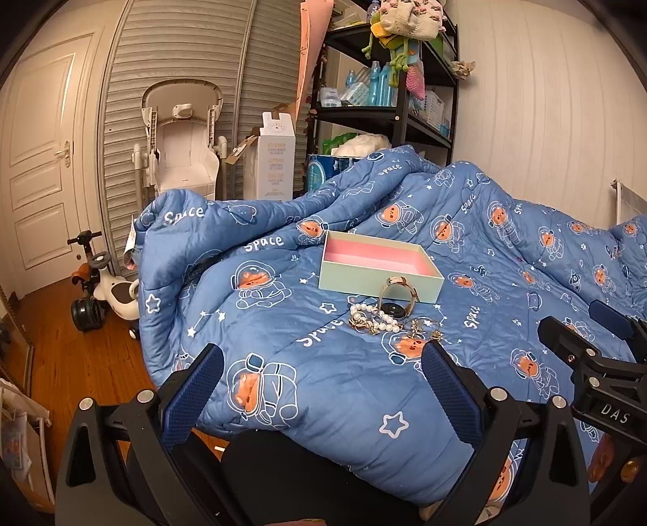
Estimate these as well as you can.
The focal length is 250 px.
Okay, the tall white carton at (277, 158) versus the white baby seat at (182, 141): which one's closer to the camera? The tall white carton.
What's the additional depth of point (461, 143) compared with the watch at (396, 301)? 865 mm.
Which is nearest the camera out of the blue space-print quilt at (323, 364) and point (195, 336)? The blue space-print quilt at (323, 364).
What's the 3D distance the tall white carton at (277, 158) to the white baby seat at (182, 141)? 869 mm.
Depth to point (471, 270), please. 523 mm.
Is it point (298, 224) or point (219, 180) that's closer to the camera? Point (298, 224).
